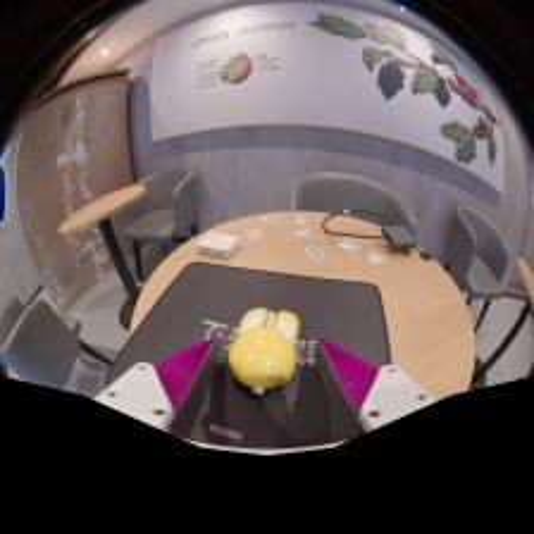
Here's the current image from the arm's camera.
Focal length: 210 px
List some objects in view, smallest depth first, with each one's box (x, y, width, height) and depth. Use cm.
1. white card box: [95, 362, 79, 69], 6.8 cm
2. white card box: [360, 365, 76, 66], 6.9 cm
3. yellow round toy: [229, 308, 71, 85], 15.9 cm
4. black mat: [105, 262, 286, 124], 26.2 cm
5. black power adapter: [381, 226, 36, 27], 34.5 cm
6. white sticker: [370, 253, 16, 12], 34.6 cm
7. white card box: [198, 231, 43, 26], 35.2 cm
8. white sticker: [305, 248, 22, 12], 35.7 cm
9. white sticker: [339, 238, 21, 15], 37.8 cm
10. gray chair: [291, 172, 126, 64], 102.3 cm
11. gray chair: [119, 167, 79, 114], 148.9 cm

